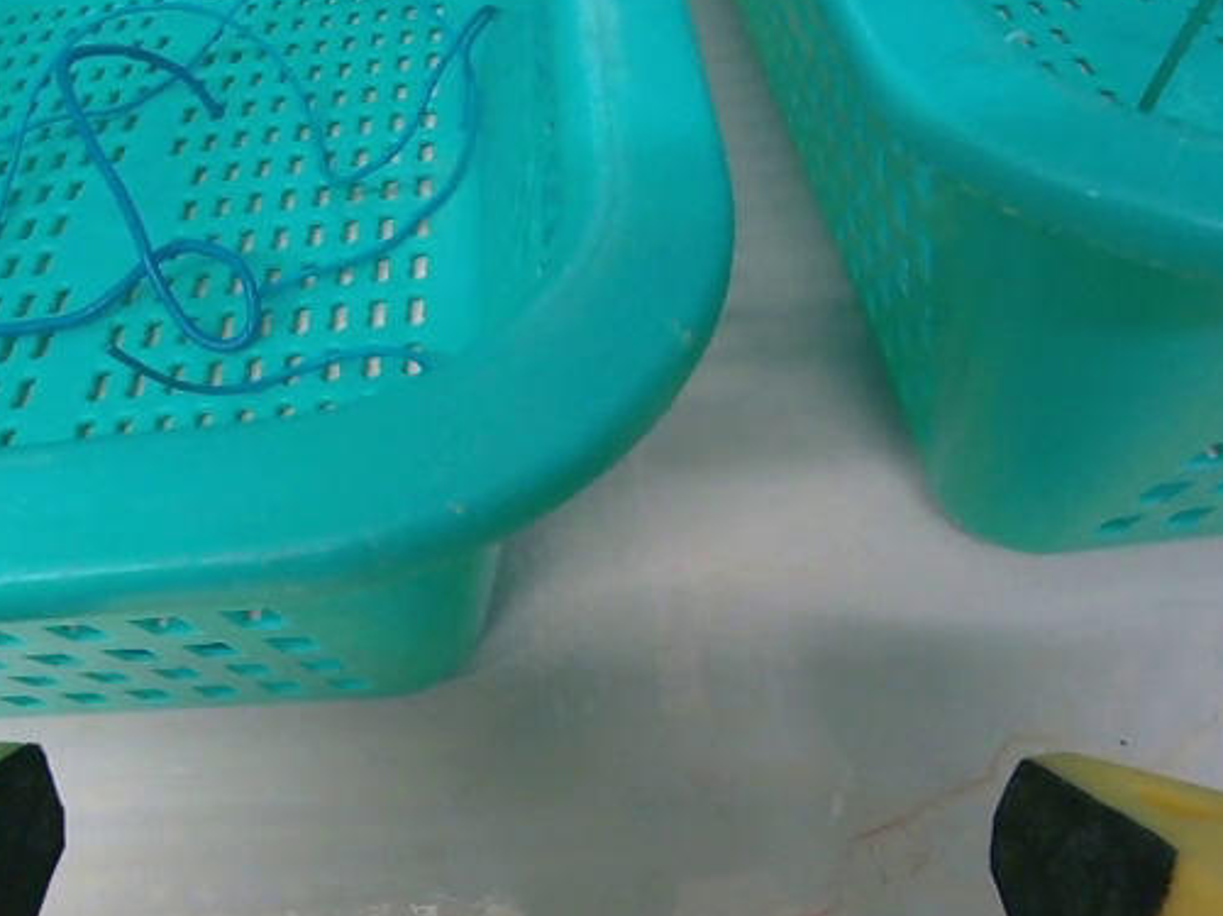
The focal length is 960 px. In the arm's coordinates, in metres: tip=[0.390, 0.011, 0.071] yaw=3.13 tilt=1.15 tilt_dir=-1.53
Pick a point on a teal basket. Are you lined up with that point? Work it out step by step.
Teal basket: at (101, 538)
Where the gripper would land, going straight down: (524, 797)
Error right in the picture ≈ -0.022 m
Error up in the picture ≈ 0.002 m
Picture right, in the arm's axes = (cos(yaw), sin(yaw)) = (cos(3.13), sin(3.13)) = (-1.000, 0.012)
Picture up, in the arm's axes = (-sin(yaw), cos(yaw)) = (-0.012, -1.000)
Move = error right · picture right + error up · picture up = -0.022 · (-1.000, 0.012) + 0.002 · (-0.012, -1.000) = (0.022, -0.002) m
Target = tip + move = (0.390, 0.011) + (0.022, -0.002) = (0.412, 0.009) m
Distance to move = √(0.022² + (-0.002)²) = 0.022 m
Lined up (within 0.02 m)? 0.022 ≥ 0.02, so no
